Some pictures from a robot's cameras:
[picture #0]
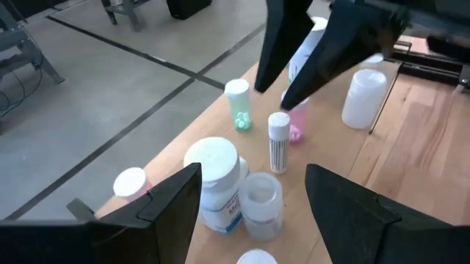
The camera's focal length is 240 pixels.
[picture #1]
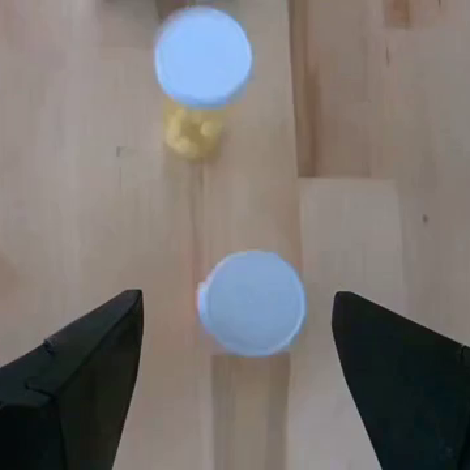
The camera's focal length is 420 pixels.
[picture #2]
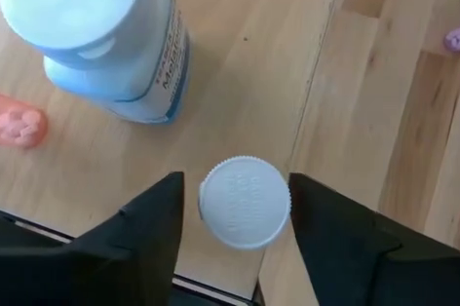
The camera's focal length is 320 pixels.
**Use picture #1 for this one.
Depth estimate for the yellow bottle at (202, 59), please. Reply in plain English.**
Measured from the camera, the yellow bottle at (202, 59) is 0.113 m away.

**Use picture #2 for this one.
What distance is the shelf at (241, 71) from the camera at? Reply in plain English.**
The shelf at (241, 71) has a depth from the camera of 0.158 m.

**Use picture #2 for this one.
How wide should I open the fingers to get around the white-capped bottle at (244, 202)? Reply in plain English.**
From the image, the width of the white-capped bottle at (244, 202) is estimated at 0.026 m.

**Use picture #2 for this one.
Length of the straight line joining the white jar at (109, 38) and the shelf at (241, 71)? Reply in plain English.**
As the crow flies, the white jar at (109, 38) to the shelf at (241, 71) is 0.087 m.

